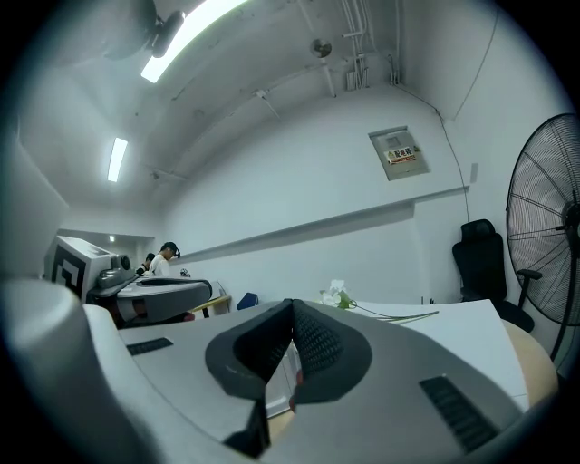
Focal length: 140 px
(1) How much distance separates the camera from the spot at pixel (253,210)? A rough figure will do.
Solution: 160 centimeters
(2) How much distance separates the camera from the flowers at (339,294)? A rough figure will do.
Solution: 28 centimeters
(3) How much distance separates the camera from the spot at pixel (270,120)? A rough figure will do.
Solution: 162 centimeters
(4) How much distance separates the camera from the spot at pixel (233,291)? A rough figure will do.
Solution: 181 centimeters
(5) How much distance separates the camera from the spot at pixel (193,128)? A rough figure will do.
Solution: 146 centimeters
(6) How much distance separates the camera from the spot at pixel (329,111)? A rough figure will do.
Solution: 128 centimeters
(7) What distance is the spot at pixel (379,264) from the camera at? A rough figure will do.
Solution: 112 centimeters
